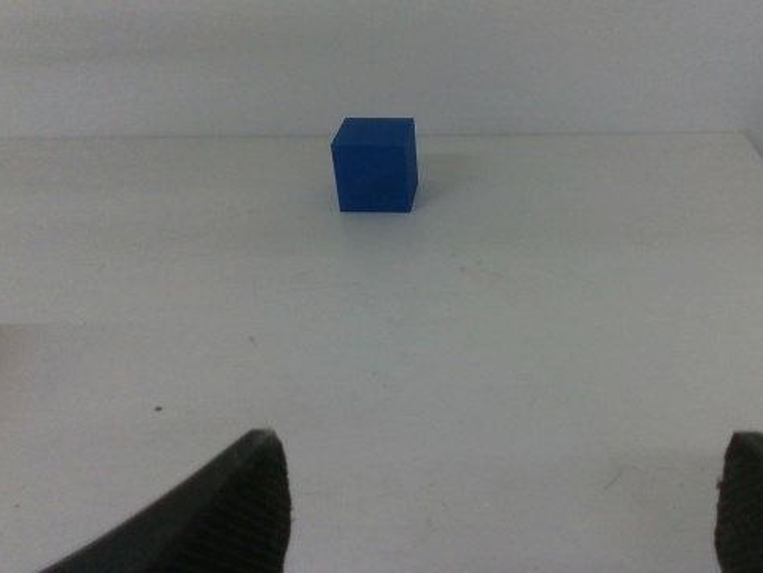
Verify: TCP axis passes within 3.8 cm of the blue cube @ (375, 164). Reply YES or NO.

NO

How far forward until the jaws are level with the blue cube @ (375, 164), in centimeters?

39.5

